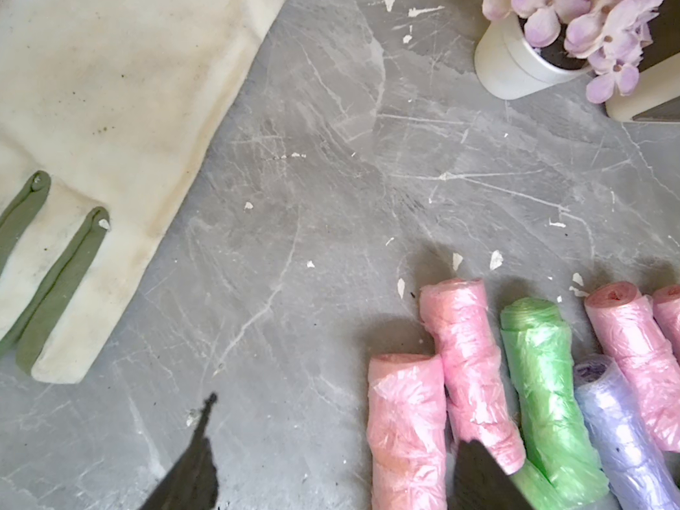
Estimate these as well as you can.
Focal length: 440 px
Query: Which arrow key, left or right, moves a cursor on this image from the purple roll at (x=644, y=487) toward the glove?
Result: Left.
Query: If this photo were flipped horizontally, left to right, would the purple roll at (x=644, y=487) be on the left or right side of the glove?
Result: Left.
